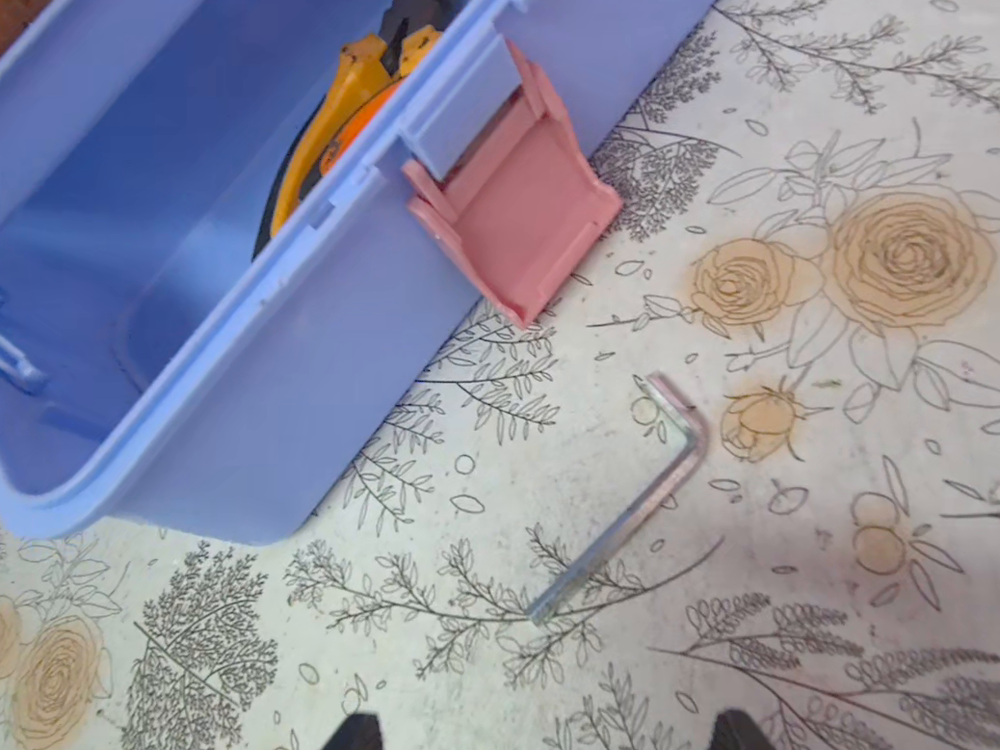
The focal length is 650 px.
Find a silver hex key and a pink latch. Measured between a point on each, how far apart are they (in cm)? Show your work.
Silver hex key: at (618, 533), depth: about 16.5 cm
Pink latch: at (511, 220), depth: about 18.1 cm
Difference in the image plane: about 8.3 cm
Depth difference = 18.1 - 16.5 = 1.6 cm
Total distance = sqrt(difference in the image plane^2 + depth difference^2) = sqrt(8.3^2 + 1.6^2) = 8.5 cm
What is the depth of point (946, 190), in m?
0.17
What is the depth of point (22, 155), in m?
0.18
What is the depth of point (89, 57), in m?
0.18
